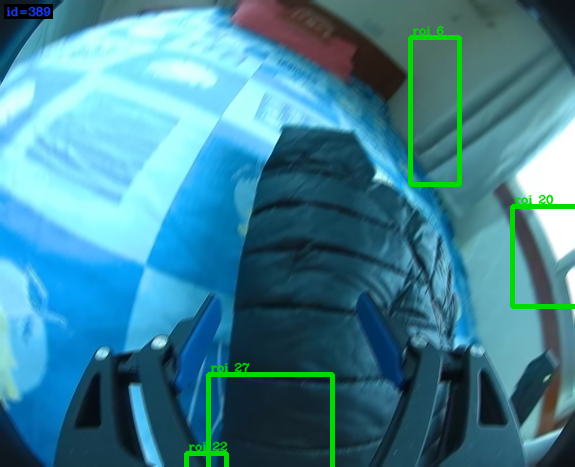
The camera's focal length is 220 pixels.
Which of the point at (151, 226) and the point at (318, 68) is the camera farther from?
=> The point at (318, 68) is further away.
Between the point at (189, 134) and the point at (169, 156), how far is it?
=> Around 48 mm.
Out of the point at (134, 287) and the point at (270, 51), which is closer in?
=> The point at (134, 287) is nearer.
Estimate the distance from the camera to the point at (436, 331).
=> Approximately 153 mm.
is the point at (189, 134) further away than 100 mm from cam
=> Yes
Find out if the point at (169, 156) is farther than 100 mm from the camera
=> Yes
